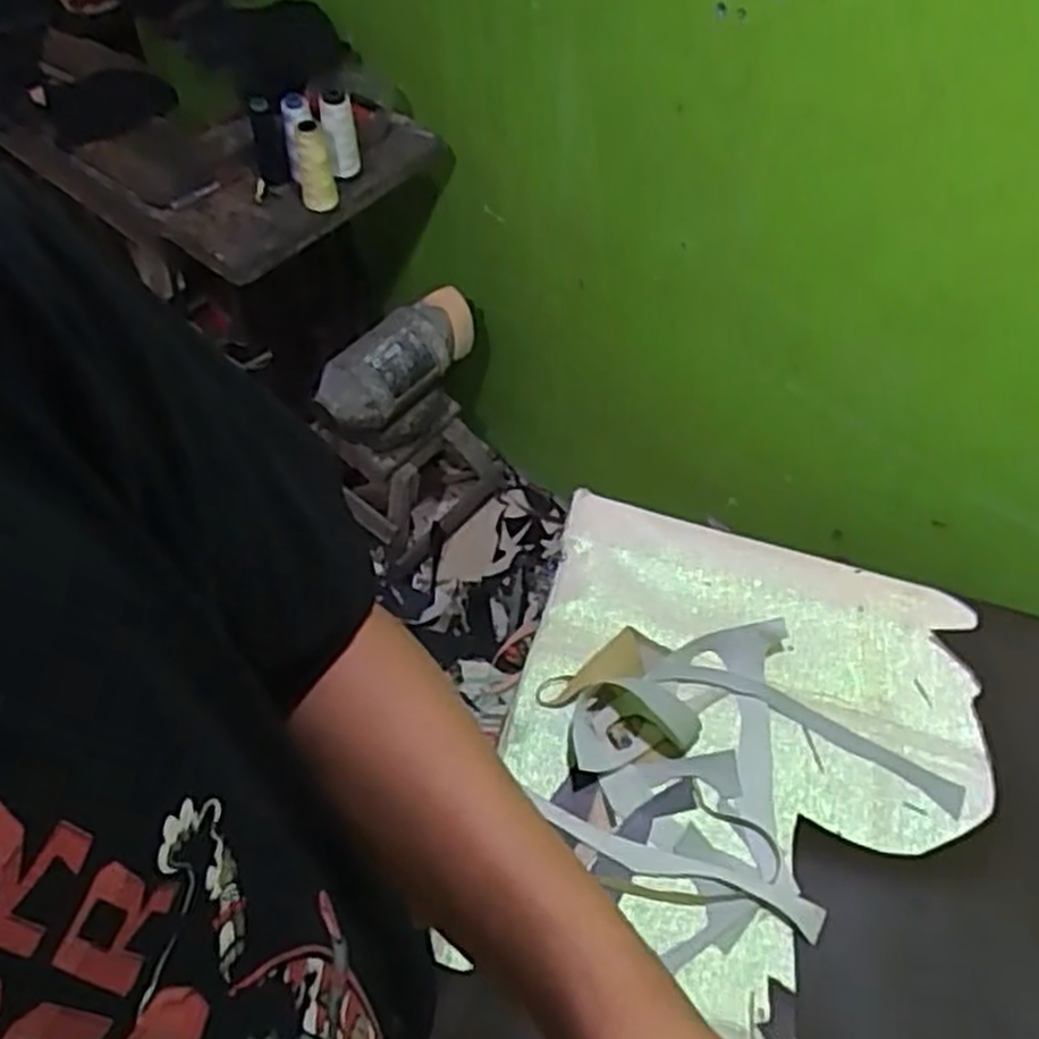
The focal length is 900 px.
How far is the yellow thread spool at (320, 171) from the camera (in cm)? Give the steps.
Edges: (303, 120), (323, 213)
Physical size ≈ 12.9 cm
Size in the image = √((323 - 303)² + (213 - 120)²) = 95 px
Distance = focal length · physical size / size in the image = 900 · 12.9 / 95 = 122.2 cm
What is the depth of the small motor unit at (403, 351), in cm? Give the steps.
Edges: (329, 417), (466, 299)
Physical size ≈ 28.4 cm
Size in the image = √((466 - 329)² + (417 - 299)²) = 181 px
Distance = focal length · physical size / size in the image = 900 · 28.4 / 181 = 141.2 cm
